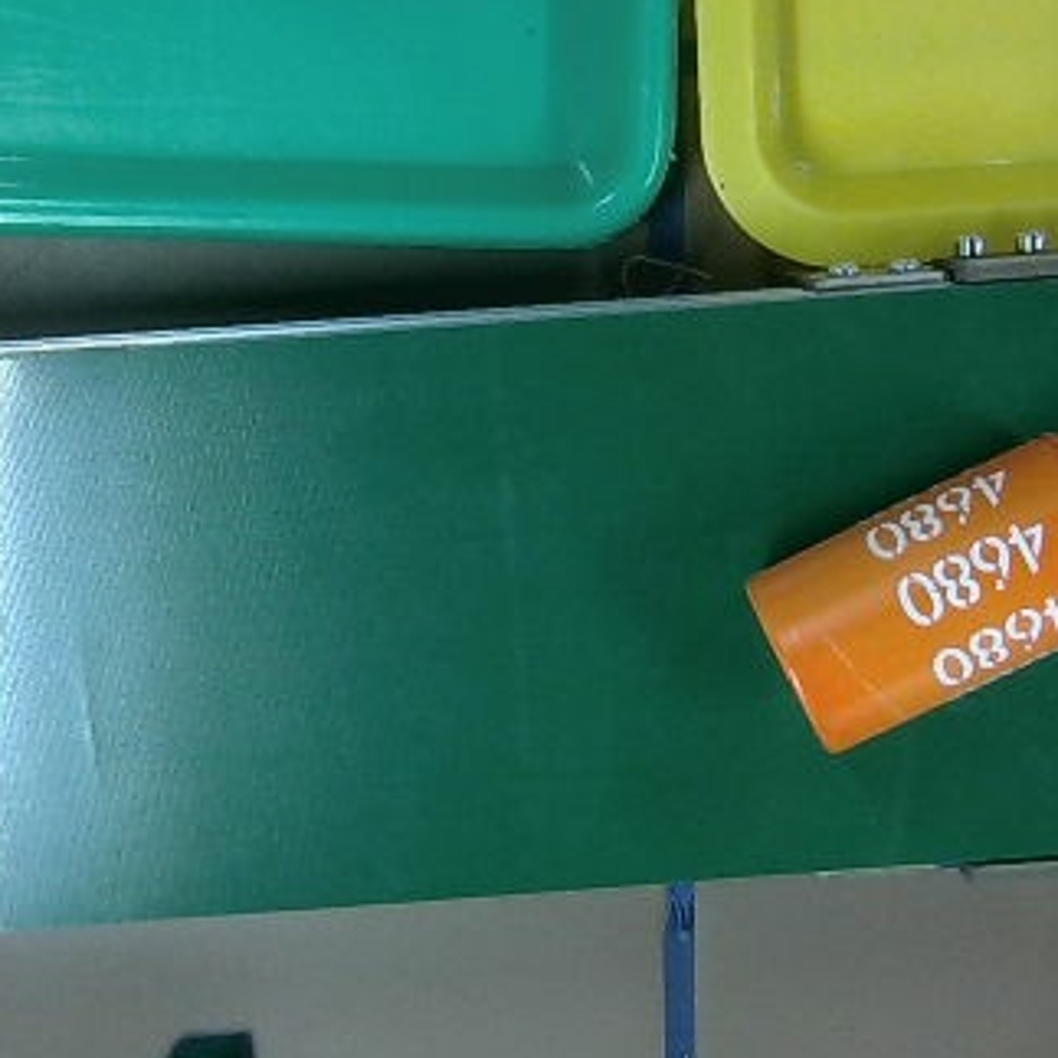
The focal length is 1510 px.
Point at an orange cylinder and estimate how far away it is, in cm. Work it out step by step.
Pixel: (1003, 561)
Edges: (905, 499), (990, 680)
Apparent span = √((990 − 905)² + (680 − 499)²) = 200 px
Physical span ≈ 4.7 cm
Depth = focal length × physical span ÷ apparent span = 1510 × 4.7 ÷ 200 = 35.5 cm
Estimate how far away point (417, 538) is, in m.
0.375
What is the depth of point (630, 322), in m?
0.366
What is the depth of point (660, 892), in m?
0.470
